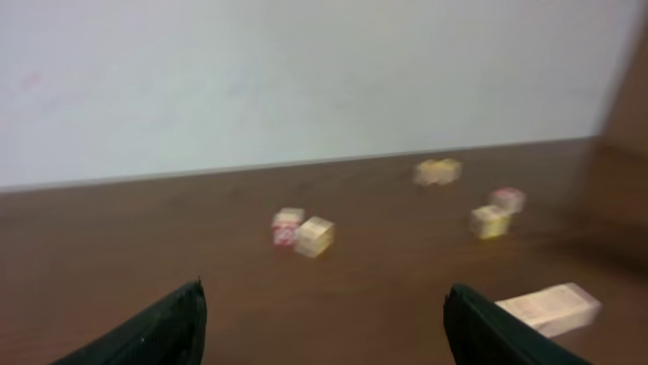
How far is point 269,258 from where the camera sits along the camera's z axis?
397 millimetres

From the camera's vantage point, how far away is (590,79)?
81.9 centimetres

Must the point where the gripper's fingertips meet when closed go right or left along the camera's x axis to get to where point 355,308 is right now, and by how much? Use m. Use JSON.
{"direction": "right", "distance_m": 0.030}

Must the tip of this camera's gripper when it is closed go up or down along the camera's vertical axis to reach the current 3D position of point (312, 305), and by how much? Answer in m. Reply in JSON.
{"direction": "down", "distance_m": 0.091}

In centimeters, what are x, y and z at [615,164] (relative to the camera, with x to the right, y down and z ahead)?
(65.6, -4.2, 74.0)

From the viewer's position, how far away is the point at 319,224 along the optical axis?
410 millimetres

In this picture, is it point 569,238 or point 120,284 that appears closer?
point 120,284

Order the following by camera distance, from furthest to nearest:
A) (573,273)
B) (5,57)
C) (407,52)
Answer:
1. (407,52)
2. (5,57)
3. (573,273)

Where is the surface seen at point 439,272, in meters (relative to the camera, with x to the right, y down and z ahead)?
(0.134, 0.106, 0.389)

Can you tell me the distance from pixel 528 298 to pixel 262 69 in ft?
1.620

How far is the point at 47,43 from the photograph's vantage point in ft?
1.481

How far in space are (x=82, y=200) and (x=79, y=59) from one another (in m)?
0.206

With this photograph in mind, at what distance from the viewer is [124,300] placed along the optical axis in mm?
327

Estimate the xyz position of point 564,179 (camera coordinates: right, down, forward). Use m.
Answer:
(0.474, -0.006, 0.649)

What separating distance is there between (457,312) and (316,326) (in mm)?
247

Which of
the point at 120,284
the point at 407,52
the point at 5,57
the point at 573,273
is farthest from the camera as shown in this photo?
the point at 407,52

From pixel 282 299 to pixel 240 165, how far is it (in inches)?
13.33

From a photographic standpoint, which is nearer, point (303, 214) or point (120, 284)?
point (120, 284)

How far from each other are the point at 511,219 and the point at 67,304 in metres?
0.573

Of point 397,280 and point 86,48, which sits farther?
point 86,48

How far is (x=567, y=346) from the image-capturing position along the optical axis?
303 millimetres

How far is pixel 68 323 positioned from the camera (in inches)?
11.76

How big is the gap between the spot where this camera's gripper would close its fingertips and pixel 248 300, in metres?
0.266

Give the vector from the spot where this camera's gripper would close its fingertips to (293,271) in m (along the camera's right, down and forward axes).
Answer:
(-0.038, 0.068, 0.284)

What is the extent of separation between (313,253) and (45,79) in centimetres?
45.8

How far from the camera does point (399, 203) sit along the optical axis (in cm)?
53.2

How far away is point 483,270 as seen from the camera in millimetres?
395
